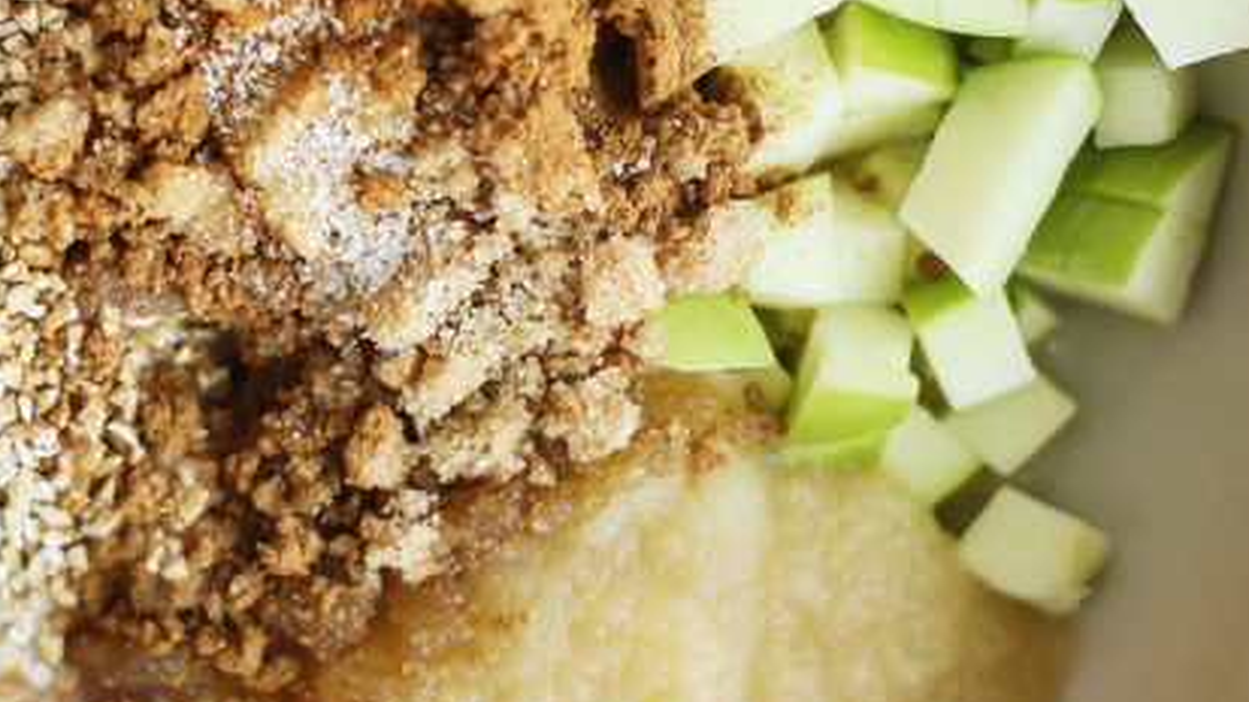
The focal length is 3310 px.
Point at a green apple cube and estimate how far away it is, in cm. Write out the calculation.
Location: (999, 161)
Edge pixels: (945, 264), (1059, 59)
Span in pixels = √((1059 - 945)² + (264 - 59)²) = 235 px
Real span ≈ 2.3 cm
Depth = focal length · real span / span in pixels = 3310 · 2.3 / 235 = 32.4 cm
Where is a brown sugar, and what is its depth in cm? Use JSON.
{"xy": [361, 189], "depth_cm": 31.9}
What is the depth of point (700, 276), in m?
0.32
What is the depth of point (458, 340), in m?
0.32
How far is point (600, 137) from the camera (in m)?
0.32
